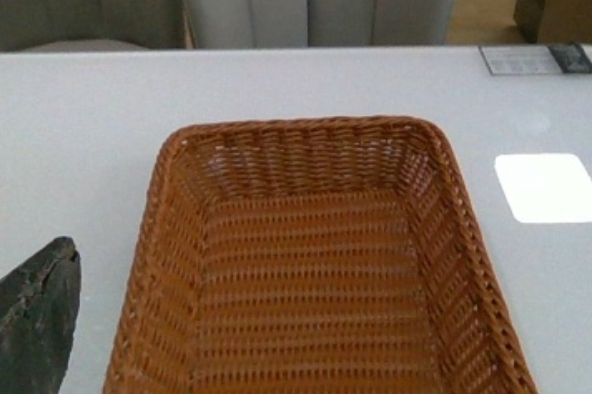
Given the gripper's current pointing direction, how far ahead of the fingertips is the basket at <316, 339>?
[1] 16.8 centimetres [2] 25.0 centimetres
2
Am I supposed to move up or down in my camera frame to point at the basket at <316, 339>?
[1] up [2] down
2
